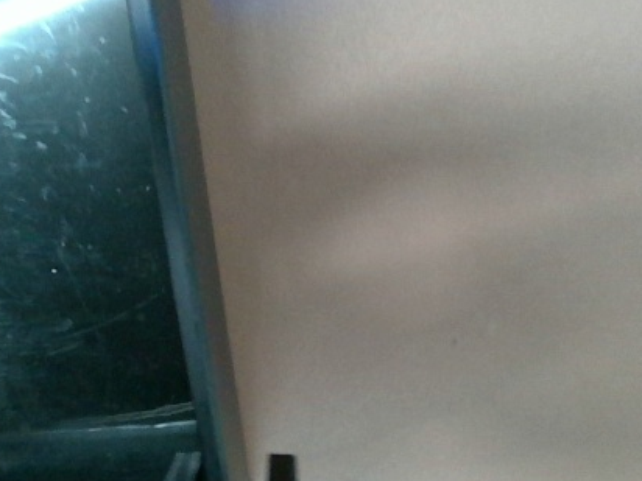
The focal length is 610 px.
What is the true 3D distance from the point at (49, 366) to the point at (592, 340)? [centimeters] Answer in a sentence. The straight-line distance between the point at (49, 366) and the point at (592, 340) is 19.0 cm.
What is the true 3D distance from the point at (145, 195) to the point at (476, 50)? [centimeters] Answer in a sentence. The straight-line distance between the point at (145, 195) and the point at (476, 50) is 11.0 cm.
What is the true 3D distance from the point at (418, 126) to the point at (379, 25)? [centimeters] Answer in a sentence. The straight-line distance between the point at (418, 126) and the point at (379, 25) is 3.2 cm.
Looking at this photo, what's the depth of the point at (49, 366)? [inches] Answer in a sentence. From the lens, the point at (49, 366) is about 7.9 in away.
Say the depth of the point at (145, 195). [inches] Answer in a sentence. In camera coordinates, the point at (145, 195) has a depth of 7.5 in.
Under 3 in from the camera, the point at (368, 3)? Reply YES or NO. NO
